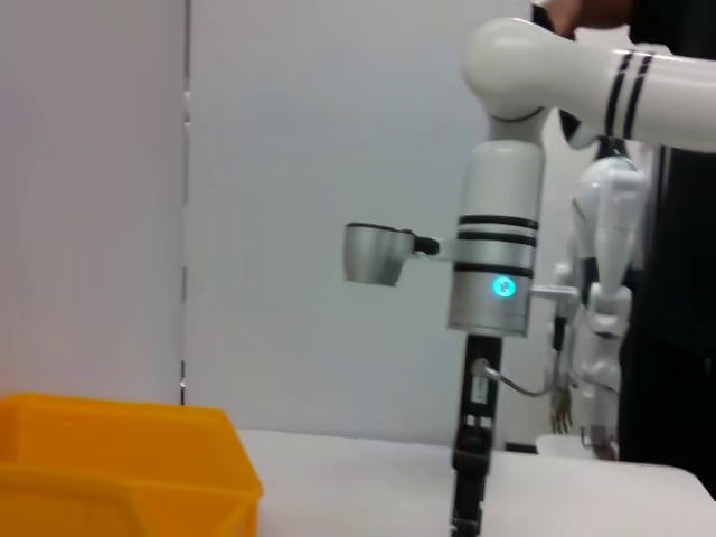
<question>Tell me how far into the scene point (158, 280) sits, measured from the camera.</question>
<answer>approx. 79.4 cm</answer>
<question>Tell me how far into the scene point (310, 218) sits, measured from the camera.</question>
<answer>approx. 82.1 cm</answer>
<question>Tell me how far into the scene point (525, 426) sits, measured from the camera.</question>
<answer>approx. 259.1 cm</answer>
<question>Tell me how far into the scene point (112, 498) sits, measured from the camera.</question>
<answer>approx. 39.9 cm</answer>
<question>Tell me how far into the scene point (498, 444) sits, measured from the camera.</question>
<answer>approx. 80.7 cm</answer>
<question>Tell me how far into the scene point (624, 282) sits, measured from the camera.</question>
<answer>approx. 184.7 cm</answer>
